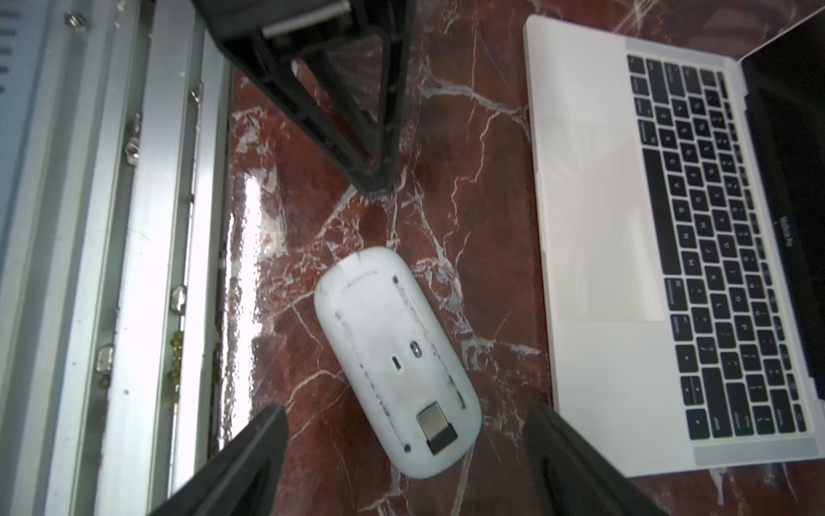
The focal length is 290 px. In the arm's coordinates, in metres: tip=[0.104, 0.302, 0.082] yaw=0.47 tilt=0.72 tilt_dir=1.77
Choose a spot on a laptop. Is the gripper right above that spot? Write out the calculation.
Laptop: at (580, 224)
Going straight down, the gripper lands at: (384, 388)
Gap right in the picture ≈ 0.136 m
Gap up in the picture ≈ 0.093 m
Picture right, in the arm's axes = (cos(yaw), sin(yaw)) = (cos(0.47), sin(0.47)) = (0.892, 0.453)
Picture up, in the arm's axes = (-sin(yaw), cos(yaw)) = (-0.453, 0.892)
Move = gap right * picture right + gap up * picture up = 0.136 * (0.892, 0.453) + 0.093 * (-0.453, 0.892) = (0.079, 0.145) m
Goal = tip + move = (0.104, 0.302) + (0.079, 0.145) = (0.183, 0.447) m
Length of the move = sqrt(0.079^2 + 0.145^2) = 0.165 m
Lined up (within 0.02 m)? 0.165 >= 0.02, so no
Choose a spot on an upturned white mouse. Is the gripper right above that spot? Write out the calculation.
Upturned white mouse: at (380, 322)
Going straight down, the gripper lands at: (384, 388)
Gap right in the picture ≈ -0.004 m
Gap up in the picture ≈ 0.029 m
Picture right, in the arm's axes = (cos(yaw), sin(yaw)) = (cos(0.47), sin(0.47)) = (0.892, 0.453)
Picture up, in the arm's axes = (-sin(yaw), cos(yaw)) = (-0.453, 0.892)
Move = gap right * picture right + gap up * picture up = -0.004 * (0.892, 0.453) + 0.029 * (-0.453, 0.892) = (-0.017, 0.024) m
Goal = tip + move = (0.104, 0.302) + (-0.017, 0.024) = (0.087, 0.326) m
Length of the move = sqrt((-0.017)^2 + 0.024^2) = 0.029 m
Lined up (within 0.02 m)? 0.029 >= 0.02, so no
